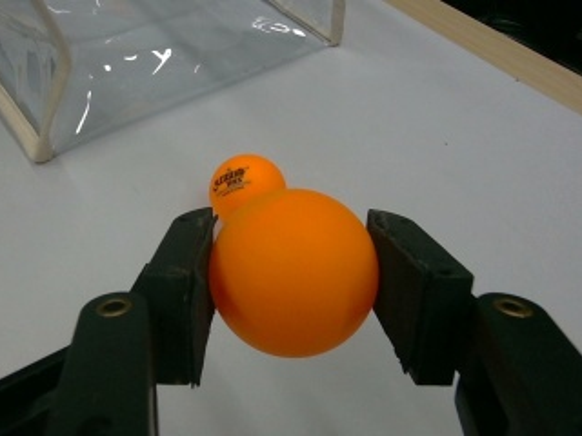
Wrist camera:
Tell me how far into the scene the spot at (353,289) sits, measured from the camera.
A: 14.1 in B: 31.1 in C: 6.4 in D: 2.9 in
D
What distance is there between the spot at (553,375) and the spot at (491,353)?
0.3 in
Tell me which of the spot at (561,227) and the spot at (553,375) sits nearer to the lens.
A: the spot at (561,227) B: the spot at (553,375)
B
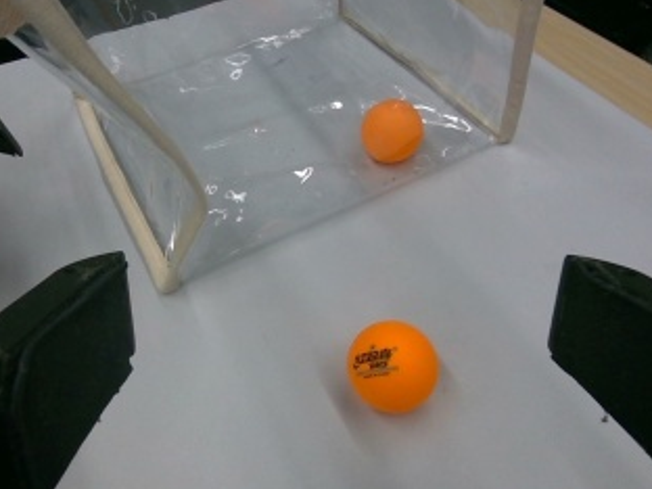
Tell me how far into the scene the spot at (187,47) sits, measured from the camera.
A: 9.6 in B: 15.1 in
B
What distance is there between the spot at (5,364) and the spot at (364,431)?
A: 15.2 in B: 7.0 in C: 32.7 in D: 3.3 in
B
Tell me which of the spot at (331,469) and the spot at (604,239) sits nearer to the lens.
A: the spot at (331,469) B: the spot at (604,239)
A
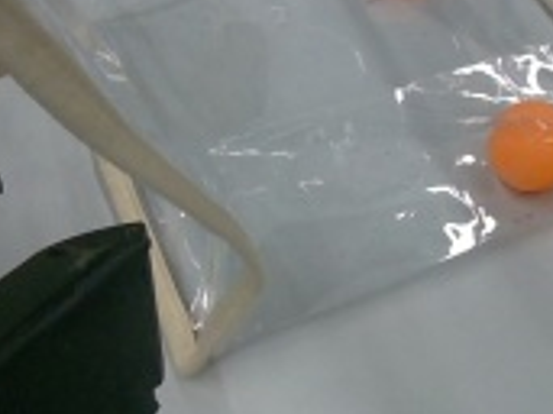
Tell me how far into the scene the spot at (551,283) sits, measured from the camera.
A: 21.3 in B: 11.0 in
B
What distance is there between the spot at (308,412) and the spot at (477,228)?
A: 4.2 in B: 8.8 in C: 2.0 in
A
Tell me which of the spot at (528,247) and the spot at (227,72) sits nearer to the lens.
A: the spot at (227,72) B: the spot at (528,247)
B
